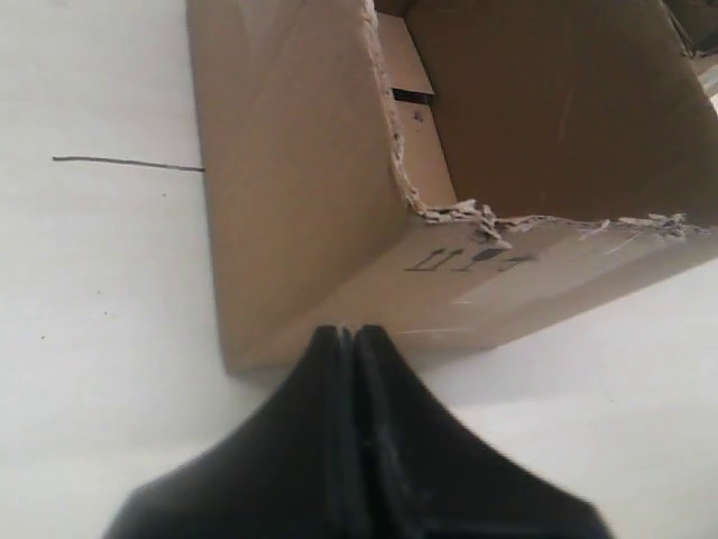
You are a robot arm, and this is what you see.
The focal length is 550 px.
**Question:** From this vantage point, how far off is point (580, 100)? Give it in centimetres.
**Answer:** 33.0 cm.

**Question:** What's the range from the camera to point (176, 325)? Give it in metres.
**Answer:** 0.294 m.

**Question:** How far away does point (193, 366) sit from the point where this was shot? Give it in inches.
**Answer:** 11.3 in.

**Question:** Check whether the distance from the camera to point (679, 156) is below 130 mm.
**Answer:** No.

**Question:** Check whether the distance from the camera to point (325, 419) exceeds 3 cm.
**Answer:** Yes.

